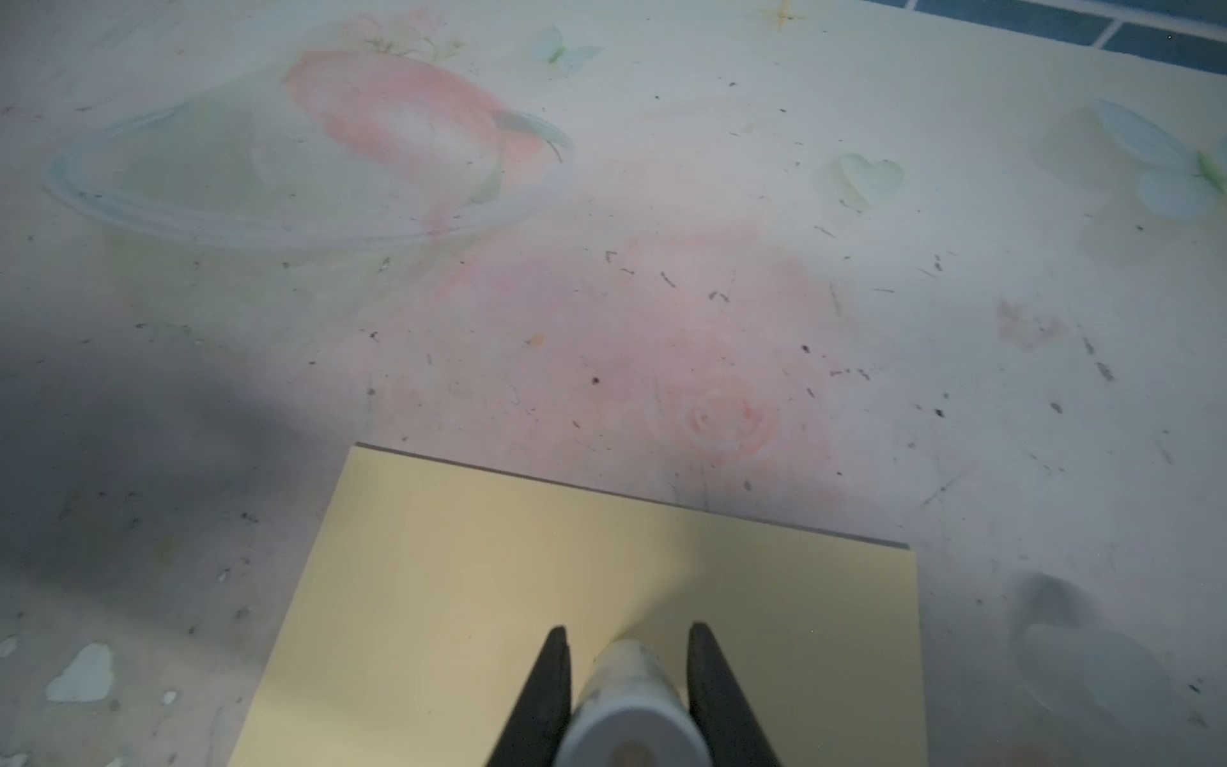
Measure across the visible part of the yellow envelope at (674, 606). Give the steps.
True size ≈ 22.6 cm
Edge pixels: (290, 606), (916, 606)
Size in the image = 916 − 290 = 626 px
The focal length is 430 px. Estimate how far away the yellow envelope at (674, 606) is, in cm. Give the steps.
Depth = focal length × true size / size in the image = 430 × 22.6 / 626 = 15.5 cm
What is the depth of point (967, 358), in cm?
19.4
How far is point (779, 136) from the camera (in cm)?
24.3
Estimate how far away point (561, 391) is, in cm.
18.6
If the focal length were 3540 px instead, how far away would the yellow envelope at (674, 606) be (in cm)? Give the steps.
Depth = focal length × true size / size in the image = 3540 × 22.6 / 626 = 127.8 cm
